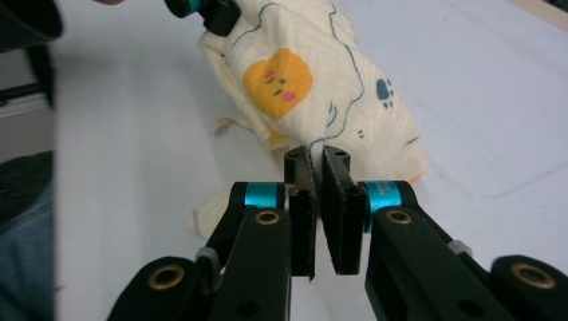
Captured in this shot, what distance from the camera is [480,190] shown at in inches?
8.02

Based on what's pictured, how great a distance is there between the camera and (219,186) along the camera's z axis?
0.21m

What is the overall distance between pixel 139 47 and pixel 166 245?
234 mm

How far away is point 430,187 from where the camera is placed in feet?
0.68

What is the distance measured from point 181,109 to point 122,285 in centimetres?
14.8

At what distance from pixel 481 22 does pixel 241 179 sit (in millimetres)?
326

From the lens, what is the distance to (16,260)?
0.26 meters

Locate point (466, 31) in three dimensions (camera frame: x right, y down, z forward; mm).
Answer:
(201, -141, 316)

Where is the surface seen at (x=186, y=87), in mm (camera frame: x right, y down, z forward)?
(-91, -69, 275)

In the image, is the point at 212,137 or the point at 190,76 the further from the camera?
the point at 190,76

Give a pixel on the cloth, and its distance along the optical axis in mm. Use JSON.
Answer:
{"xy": [315, 87], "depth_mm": 130}

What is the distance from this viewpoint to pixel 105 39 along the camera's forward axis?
0.33 meters

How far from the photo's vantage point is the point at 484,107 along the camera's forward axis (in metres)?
0.25

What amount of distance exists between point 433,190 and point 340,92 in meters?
0.12

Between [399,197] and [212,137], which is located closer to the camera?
[399,197]

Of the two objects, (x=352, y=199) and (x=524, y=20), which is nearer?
(x=352, y=199)

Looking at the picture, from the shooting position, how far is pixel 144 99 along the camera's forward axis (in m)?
0.27

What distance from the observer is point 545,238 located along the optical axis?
0.18 metres
